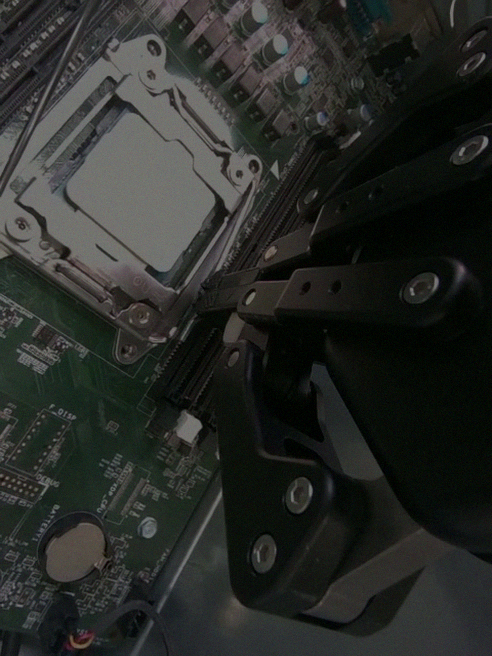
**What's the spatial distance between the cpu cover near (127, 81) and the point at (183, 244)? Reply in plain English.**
Roughly 56 mm.

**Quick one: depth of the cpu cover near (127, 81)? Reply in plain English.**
I'd estimate 134 mm.

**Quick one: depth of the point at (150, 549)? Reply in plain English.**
About 158 mm from the camera.

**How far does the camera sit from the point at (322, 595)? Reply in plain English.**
Estimated at 69 mm.

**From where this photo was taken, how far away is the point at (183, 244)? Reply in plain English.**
Somewhere near 148 mm.

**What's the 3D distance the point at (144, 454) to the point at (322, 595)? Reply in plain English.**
The distance is about 99 mm.

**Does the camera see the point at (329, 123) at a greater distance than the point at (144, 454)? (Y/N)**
Y

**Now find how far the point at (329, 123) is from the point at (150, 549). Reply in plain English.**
Roughly 199 mm in a straight line.

